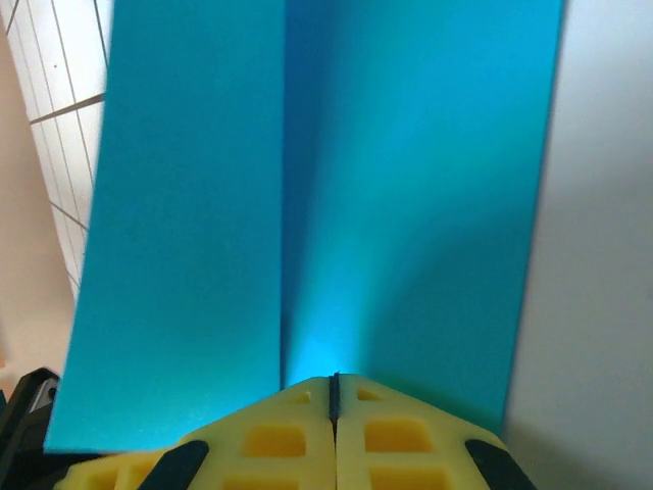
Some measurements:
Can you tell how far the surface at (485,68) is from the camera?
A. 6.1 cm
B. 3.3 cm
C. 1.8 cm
A. 6.1 cm
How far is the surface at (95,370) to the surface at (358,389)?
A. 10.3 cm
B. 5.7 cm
B. 5.7 cm
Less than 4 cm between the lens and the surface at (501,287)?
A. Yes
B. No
B. No
